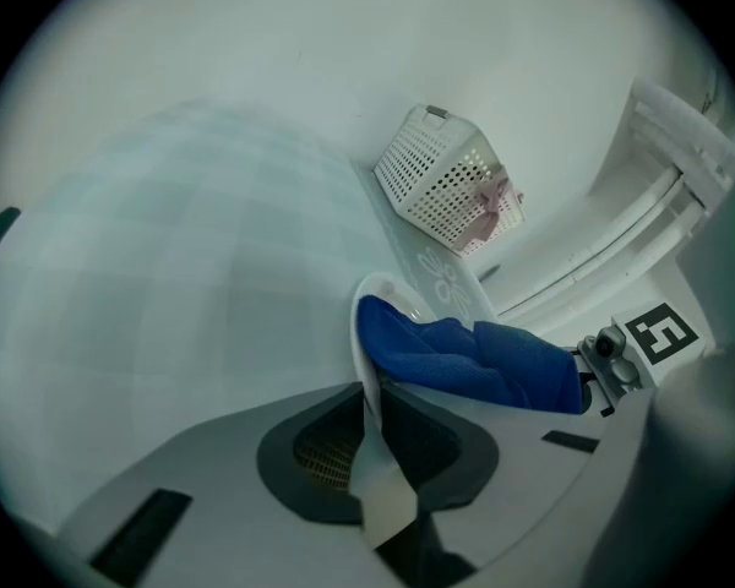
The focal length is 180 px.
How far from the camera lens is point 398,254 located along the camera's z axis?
0.26 meters

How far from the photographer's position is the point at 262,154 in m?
0.20

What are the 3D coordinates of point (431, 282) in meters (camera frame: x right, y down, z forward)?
(0.102, -0.018, 0.283)

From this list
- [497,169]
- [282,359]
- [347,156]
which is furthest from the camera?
[347,156]

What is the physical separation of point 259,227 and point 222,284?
0.07 metres

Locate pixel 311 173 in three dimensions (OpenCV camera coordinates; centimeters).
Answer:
(-8.7, -18.6, 24.9)

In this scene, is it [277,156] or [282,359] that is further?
[277,156]

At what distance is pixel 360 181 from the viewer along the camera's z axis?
350mm

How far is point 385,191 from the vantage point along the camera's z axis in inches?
15.39

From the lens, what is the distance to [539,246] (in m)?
0.92

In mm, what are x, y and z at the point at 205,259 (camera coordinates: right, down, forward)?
(-107, -23, 98)

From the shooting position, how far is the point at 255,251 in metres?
0.13

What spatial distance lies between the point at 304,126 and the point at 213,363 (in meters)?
0.50

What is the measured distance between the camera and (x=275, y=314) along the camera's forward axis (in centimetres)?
11.1

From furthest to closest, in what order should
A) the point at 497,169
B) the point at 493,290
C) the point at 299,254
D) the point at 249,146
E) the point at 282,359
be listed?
the point at 493,290 → the point at 497,169 → the point at 249,146 → the point at 299,254 → the point at 282,359

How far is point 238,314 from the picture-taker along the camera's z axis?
0.317 feet

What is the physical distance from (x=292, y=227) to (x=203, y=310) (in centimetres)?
11.0

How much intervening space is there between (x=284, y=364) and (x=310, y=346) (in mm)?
21

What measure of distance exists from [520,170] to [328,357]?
87.6cm

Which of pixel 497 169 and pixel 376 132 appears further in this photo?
pixel 376 132

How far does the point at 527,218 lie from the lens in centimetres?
72.8

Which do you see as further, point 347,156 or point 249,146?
point 347,156

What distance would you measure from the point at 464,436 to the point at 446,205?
1.273 feet
